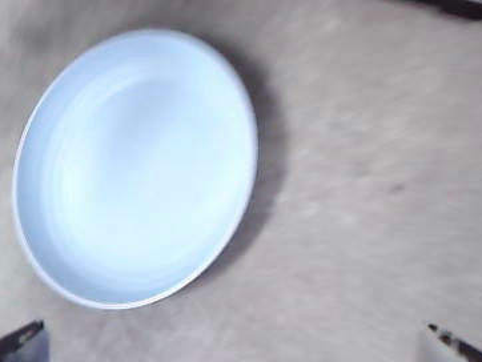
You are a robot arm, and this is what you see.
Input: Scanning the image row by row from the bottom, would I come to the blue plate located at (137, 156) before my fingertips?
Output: No.
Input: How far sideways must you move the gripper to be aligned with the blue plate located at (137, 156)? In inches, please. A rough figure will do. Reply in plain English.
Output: The lateral offset of the blue plate from the gripper fingertips is 3 inches left.
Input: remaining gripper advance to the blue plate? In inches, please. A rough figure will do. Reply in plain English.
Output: The approach depth from the fingertips to the blue plate is about 12 inches.
